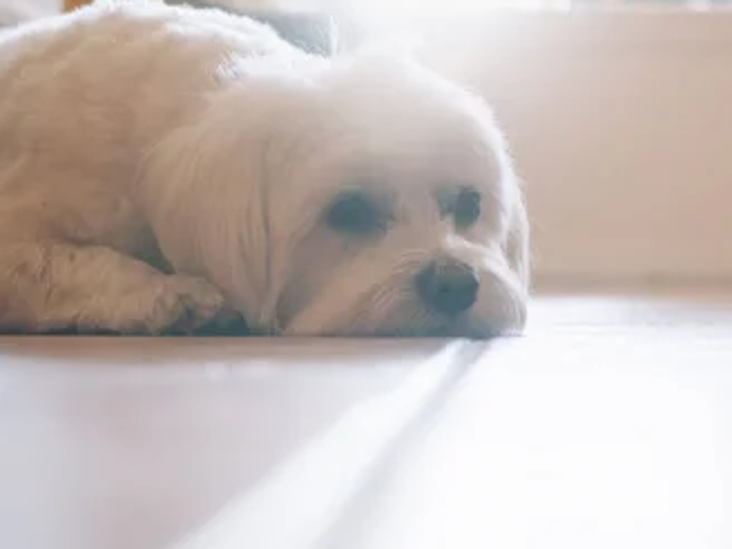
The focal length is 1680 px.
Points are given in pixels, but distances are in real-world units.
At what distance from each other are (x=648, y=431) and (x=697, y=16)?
103 inches

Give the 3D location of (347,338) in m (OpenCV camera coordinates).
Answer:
(-0.02, 0.06, 1.55)

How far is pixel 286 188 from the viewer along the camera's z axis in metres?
1.60

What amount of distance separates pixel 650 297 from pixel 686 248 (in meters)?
0.84

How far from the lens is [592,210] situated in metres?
3.39

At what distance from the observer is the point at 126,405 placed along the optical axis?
99 cm

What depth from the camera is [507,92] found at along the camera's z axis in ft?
11.1

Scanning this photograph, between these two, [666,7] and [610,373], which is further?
[666,7]

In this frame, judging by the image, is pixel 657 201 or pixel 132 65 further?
pixel 657 201

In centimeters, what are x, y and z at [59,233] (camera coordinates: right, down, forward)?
(-30, -4, 168)

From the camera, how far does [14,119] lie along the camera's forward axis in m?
1.78

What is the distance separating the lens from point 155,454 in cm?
78

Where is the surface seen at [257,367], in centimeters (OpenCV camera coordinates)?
(-8, 7, 122)

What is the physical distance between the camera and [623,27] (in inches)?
133

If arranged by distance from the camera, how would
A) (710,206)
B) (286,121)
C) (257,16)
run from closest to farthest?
(286,121) → (257,16) → (710,206)

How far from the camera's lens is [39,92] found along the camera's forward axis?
1769 mm

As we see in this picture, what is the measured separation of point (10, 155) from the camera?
5.80 feet

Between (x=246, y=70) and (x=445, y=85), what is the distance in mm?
205

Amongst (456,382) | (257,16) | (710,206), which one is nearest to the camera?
(456,382)

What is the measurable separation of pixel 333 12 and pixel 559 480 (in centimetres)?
274

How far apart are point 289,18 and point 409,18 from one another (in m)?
0.67

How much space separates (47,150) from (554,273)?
1766mm

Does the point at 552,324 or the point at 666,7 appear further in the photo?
the point at 666,7
